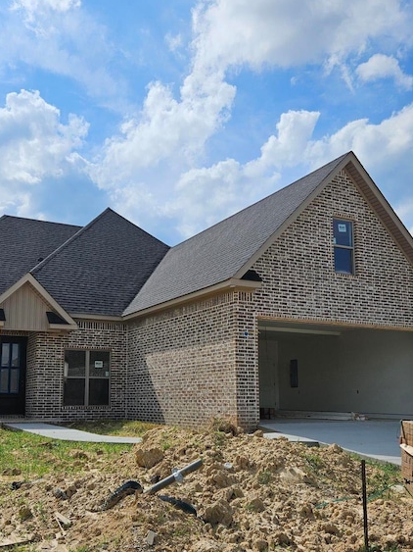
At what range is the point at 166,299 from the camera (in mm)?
14979

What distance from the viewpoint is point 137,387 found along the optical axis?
16641 mm

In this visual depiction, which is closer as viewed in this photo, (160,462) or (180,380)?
(160,462)

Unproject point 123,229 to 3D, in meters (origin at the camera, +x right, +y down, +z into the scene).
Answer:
(-3.48, -1.91, 22.72)

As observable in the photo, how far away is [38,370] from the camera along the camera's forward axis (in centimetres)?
1608

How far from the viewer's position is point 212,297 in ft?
44.6

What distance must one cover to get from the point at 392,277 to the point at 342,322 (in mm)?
2314

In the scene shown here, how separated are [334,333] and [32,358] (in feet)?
36.0

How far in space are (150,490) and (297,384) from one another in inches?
690

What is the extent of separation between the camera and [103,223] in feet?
73.8

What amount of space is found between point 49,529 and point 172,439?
3499mm

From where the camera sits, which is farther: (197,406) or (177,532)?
(197,406)

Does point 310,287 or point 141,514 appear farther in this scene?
point 310,287

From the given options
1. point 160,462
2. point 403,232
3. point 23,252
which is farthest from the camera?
point 23,252

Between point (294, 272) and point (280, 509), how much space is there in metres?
8.50

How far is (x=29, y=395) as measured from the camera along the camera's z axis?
16239mm

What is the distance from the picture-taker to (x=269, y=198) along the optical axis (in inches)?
682

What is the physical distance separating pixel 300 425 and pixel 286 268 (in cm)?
405

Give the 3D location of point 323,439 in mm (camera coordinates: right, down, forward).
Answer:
(2440, 3422, 11227)

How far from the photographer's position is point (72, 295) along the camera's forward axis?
17484mm

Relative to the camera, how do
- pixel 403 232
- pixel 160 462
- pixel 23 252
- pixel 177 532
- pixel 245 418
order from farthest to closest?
1. pixel 23 252
2. pixel 403 232
3. pixel 245 418
4. pixel 160 462
5. pixel 177 532

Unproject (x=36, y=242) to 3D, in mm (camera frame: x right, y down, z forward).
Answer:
(-6816, -1328, 21437)

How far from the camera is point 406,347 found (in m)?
16.7
